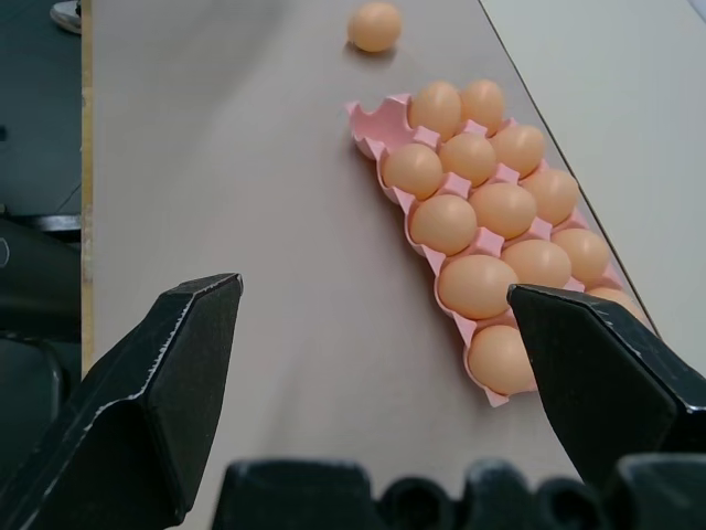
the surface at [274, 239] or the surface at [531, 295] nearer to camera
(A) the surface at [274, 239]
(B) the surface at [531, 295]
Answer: (B) the surface at [531, 295]
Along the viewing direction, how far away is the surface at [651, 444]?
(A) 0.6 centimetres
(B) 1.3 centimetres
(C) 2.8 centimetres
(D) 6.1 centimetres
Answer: (D) 6.1 centimetres
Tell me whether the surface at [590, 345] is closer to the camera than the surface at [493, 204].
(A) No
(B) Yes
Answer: (B) Yes
